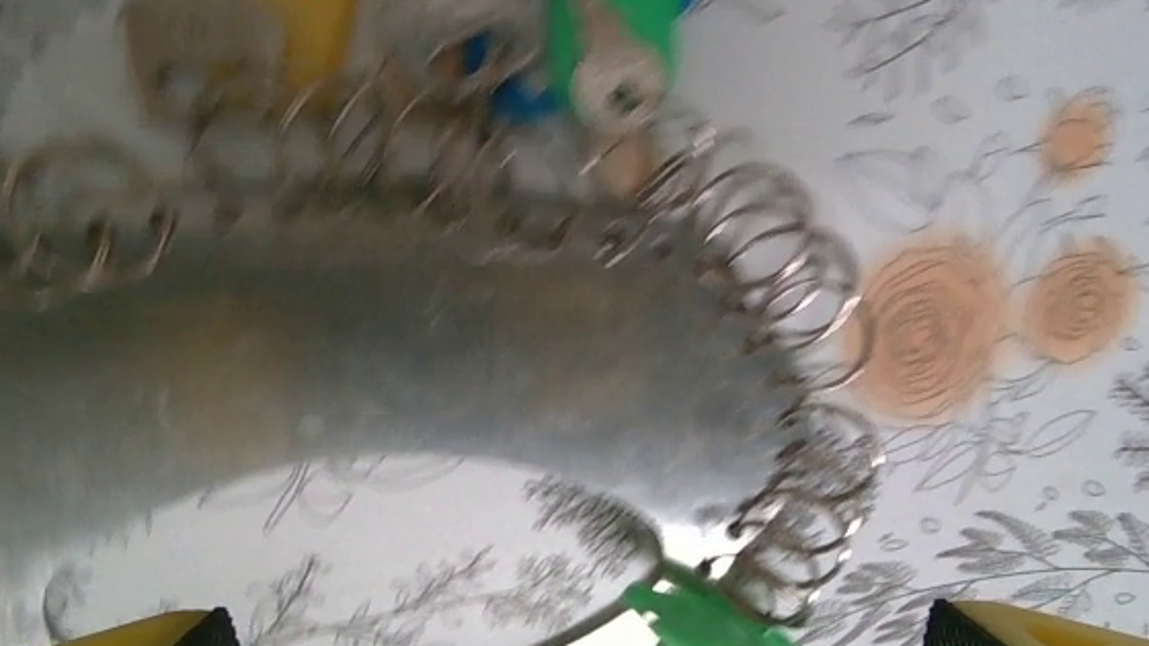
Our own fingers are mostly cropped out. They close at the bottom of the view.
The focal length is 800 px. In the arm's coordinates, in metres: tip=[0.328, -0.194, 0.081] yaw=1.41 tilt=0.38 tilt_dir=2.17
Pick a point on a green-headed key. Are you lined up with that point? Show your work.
Green-headed key: pixel (727, 630)
Spot straight below the gripper: (483, 466)
Error right in the picture ≈ 0.045 m
Error up in the picture ≈ -0.035 m
Picture right, in the arm's axes = (cos(yaw), sin(yaw)) = (cos(1.41), sin(1.41)) = (0.160, 0.987)
Picture up, in the arm's axes = (-sin(yaw), cos(yaw)) = (-0.987, 0.160)
Move = error right · picture right + error up · picture up = 0.045 · (0.160, 0.987) + (-0.035) · (-0.987, 0.160) = (0.042, 0.039) m
Target = tip + move = (0.328, -0.194) + (0.042, 0.039) = (0.370, -0.155) m
Length of the move = √(0.042² + 0.039²) = 0.057 m
Lined up (within 0.02 m)? 0.057 ≥ 0.02, so no
